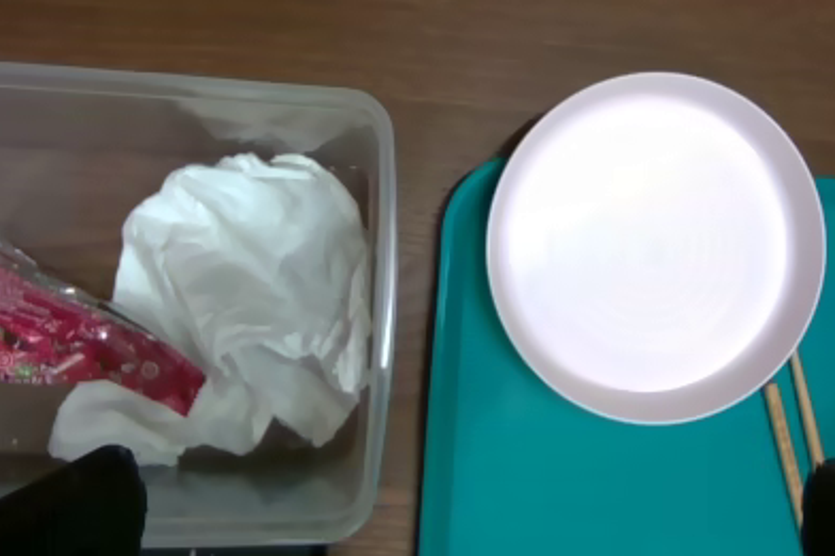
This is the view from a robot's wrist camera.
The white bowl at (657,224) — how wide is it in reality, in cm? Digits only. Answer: 19
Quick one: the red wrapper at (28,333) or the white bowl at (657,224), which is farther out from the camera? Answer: white bowl
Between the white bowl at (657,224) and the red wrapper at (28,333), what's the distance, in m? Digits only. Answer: 0.32
